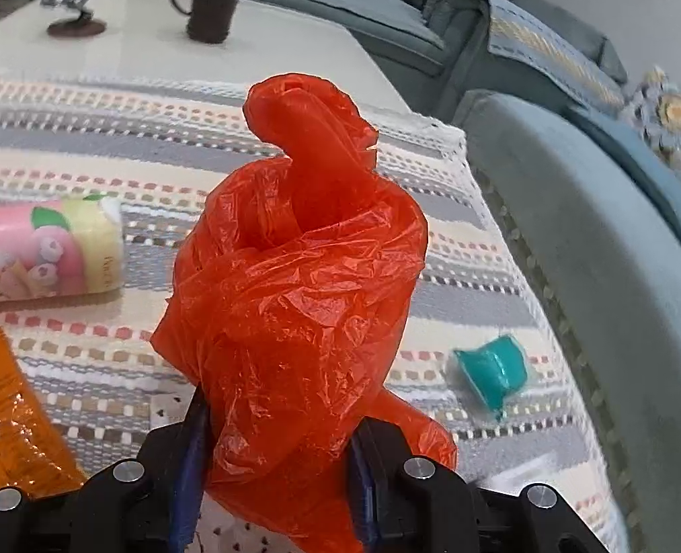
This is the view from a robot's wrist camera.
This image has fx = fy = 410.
**Question:** From the camera, how far is the point at (x=517, y=520)? I need it in cm.
**Answer:** Around 6.6 centimetres.

**Question:** distance from the point at (x=410, y=80) to the point at (x=604, y=474)? I need it in cm.
**Answer:** It comes to 121.3 centimetres.

**Question:** Estimate how far the point at (x=199, y=484) lies from the point at (x=206, y=66) in the physical scene. I need it in cm.
**Answer:** It comes to 50.2 centimetres.

**Question:** Which is farther out, the point at (x=136, y=384) or the point at (x=206, y=66)?
**Answer:** That would be the point at (x=206, y=66).

**Question:** From where this photo was taken, how far away is the point at (x=410, y=80)? I need it in cm.
**Answer:** That's 119.4 centimetres.

